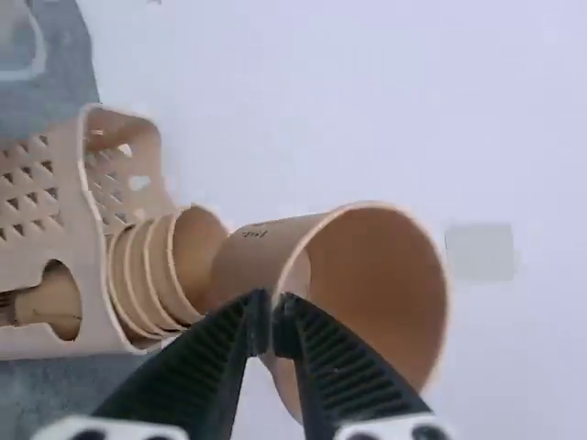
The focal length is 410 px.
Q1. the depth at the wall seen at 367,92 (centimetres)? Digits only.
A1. 38.6

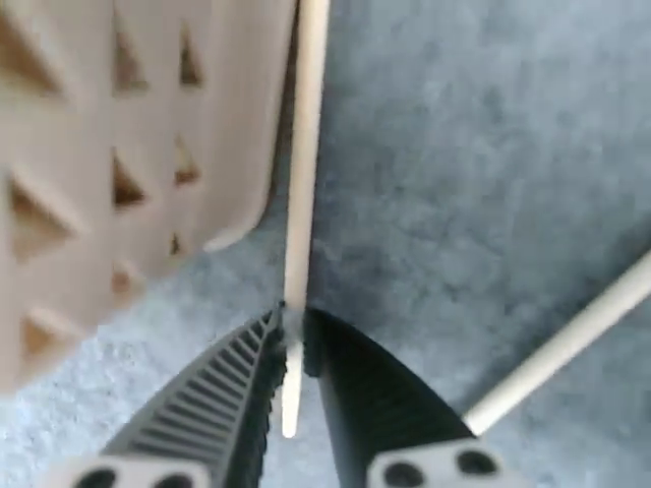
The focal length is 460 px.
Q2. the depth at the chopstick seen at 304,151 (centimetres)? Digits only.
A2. 10.8

